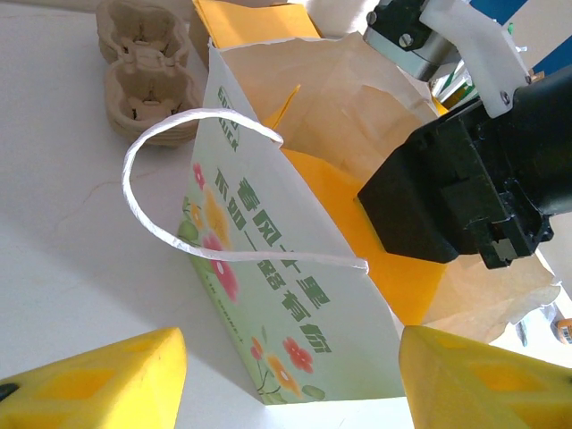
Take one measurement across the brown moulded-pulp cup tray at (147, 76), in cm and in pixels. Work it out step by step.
Real span ≈ 10.3 cm
Opposite edges: (107, 71), (188, 62)
Apparent span = √((188 - 107)² + (71 - 62)²) = 81 px
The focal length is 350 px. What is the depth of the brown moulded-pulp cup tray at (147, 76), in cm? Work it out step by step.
Distance = focal length · real span / apparent span = 350 · 10.3 / 81 = 44.5 cm
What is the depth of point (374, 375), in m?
0.18
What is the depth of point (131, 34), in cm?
47.1
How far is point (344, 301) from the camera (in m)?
0.17
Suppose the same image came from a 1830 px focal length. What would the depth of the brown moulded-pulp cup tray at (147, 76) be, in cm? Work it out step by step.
Distance = focal length · real span / apparent span = 1830 · 10.3 / 81 = 232.7 cm
